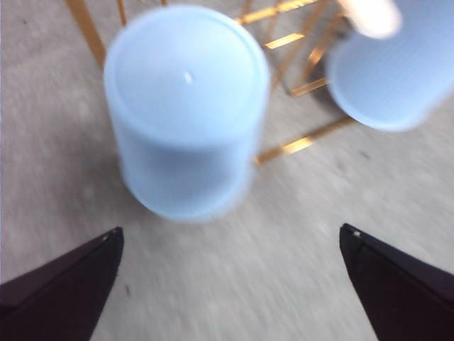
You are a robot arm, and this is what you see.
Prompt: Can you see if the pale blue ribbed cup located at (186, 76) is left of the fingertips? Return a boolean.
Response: true

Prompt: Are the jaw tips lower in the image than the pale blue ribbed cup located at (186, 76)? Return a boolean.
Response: true

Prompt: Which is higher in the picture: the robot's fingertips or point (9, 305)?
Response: the robot's fingertips

